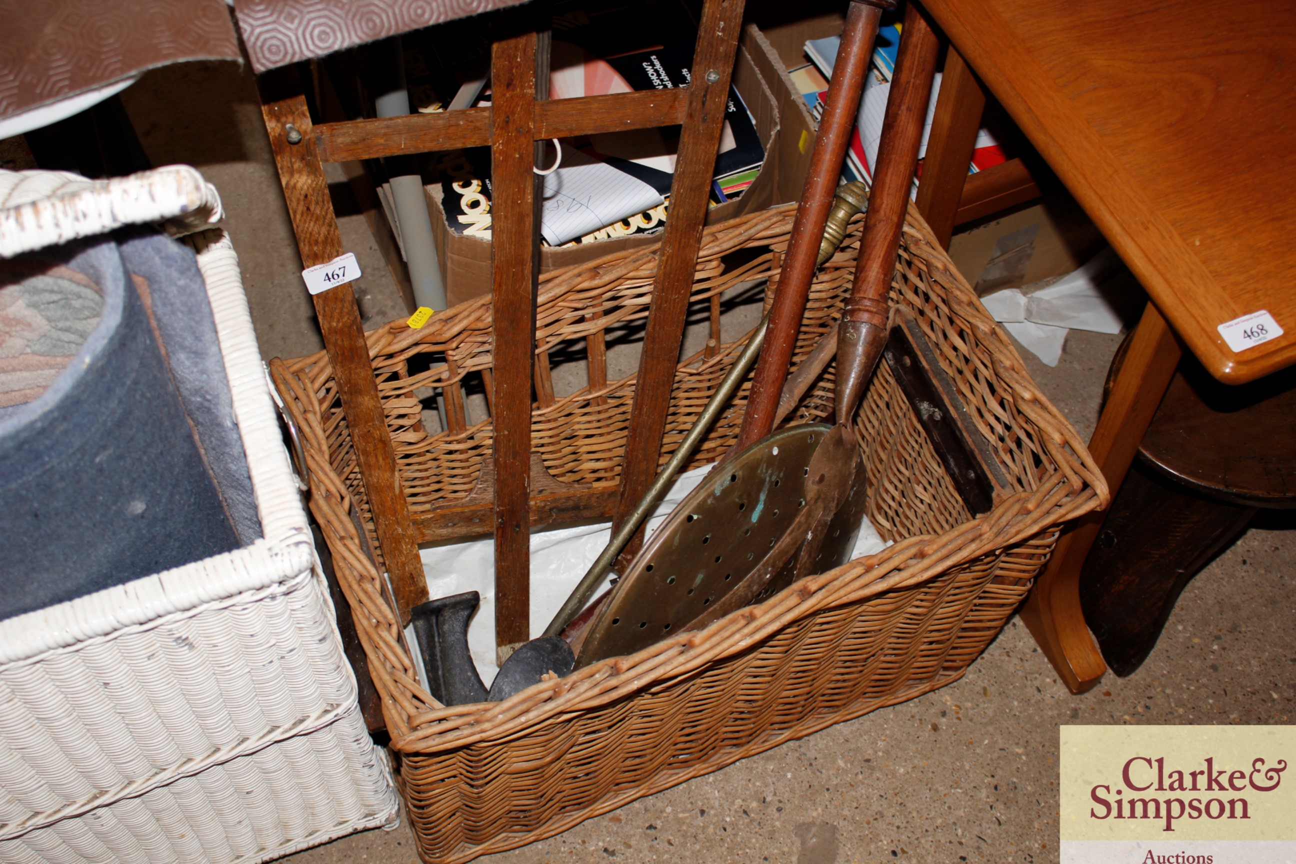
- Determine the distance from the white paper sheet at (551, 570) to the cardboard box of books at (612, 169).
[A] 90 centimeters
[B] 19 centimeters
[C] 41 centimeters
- C
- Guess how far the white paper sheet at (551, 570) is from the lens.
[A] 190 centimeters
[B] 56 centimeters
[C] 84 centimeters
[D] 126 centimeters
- D
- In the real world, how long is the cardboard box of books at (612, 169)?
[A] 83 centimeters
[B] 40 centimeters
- B
